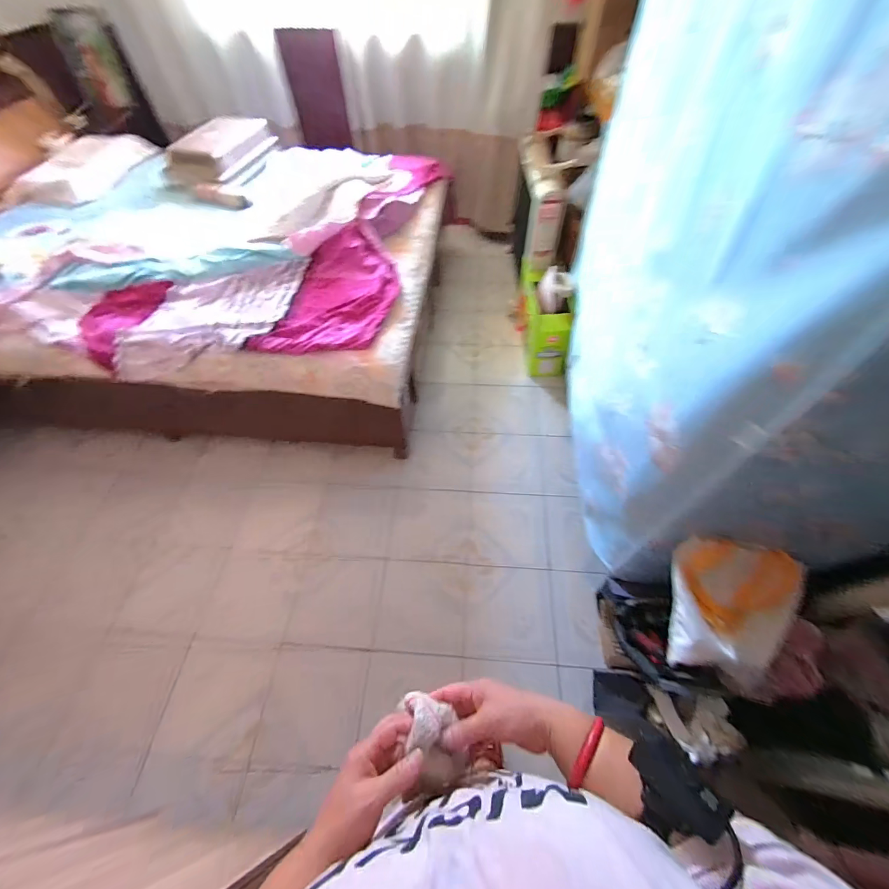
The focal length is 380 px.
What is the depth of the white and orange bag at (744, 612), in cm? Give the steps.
Opposite edges: (739, 543), (739, 683)
Actual span: about 29.5 cm
Apparent span = 683 - 543 = 140 px
Distance from the camera = focal length * actual span / apparent span = 380 * 29.5 / 140 = 80.1 cm
